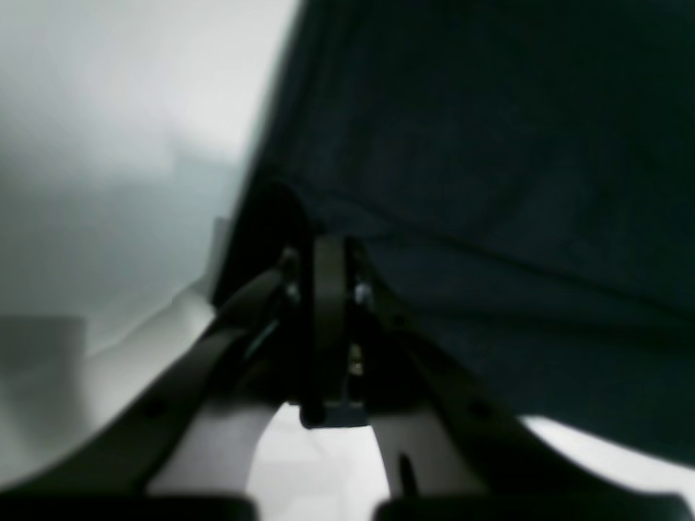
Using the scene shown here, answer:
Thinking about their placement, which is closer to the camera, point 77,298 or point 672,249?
point 77,298

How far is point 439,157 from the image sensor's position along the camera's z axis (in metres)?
0.18

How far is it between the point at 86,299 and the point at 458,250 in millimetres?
157

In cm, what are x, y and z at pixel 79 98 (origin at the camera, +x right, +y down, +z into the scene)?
(-10.4, -6.3, 14.5)

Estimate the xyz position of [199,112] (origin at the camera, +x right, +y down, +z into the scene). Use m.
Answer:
(-0.061, -0.061, 0.158)

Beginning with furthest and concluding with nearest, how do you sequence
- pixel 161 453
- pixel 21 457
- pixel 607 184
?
pixel 607 184 > pixel 21 457 > pixel 161 453

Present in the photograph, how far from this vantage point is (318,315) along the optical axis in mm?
96

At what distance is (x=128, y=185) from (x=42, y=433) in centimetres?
10.2

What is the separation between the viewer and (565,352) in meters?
0.19

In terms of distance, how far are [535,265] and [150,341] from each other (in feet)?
0.57

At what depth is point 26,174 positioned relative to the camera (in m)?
0.14

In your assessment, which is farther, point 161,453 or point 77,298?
point 77,298

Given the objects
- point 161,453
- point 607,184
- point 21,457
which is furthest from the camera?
point 607,184

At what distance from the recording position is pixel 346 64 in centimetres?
17.1

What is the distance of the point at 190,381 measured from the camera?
0.07 metres

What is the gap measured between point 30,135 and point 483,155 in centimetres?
18.9

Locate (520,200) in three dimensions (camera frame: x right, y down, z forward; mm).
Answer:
(80, -28, 189)

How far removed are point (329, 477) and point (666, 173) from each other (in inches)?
8.74

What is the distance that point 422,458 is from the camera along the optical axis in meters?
0.07

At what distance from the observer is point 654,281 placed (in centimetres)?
20.5

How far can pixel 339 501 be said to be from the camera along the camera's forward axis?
0.17 metres

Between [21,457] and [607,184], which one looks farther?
[607,184]

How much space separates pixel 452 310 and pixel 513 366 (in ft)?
0.12
